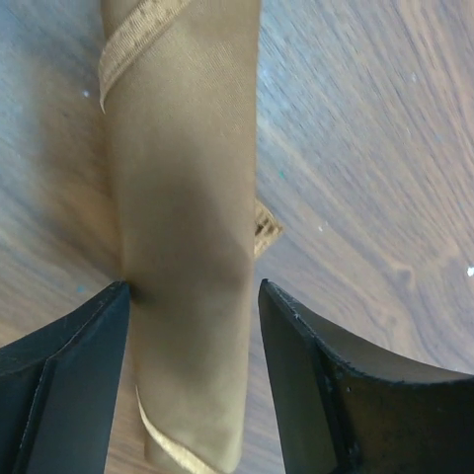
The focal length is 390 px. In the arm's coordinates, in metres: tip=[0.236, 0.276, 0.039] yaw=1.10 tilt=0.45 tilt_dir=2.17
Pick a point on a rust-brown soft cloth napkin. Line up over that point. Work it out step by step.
Rust-brown soft cloth napkin: pixel (179, 68)
Where the gripper would land: (192, 289)
Gap right in the image ≈ -0.003 m
Gap up in the image ≈ 0.078 m
Image right, in the arm's axes = (cos(yaw), sin(yaw)) = (cos(1.10), sin(1.10)) = (0.454, 0.891)
Image up, in the arm's axes = (-sin(yaw), cos(yaw)) = (-0.891, 0.454)
Move = gap right · image right + gap up · image up = -0.003 · (0.454, 0.891) + 0.078 · (-0.891, 0.454) = (-0.071, 0.033) m
Target = tip + move = (0.236, 0.276) + (-0.071, 0.033) = (0.165, 0.309) m
Length of the move = √((-0.071)² + 0.033²) = 0.078 m
Lined up before the move (within 0.02 m)? 0.078 ≥ 0.02, so no
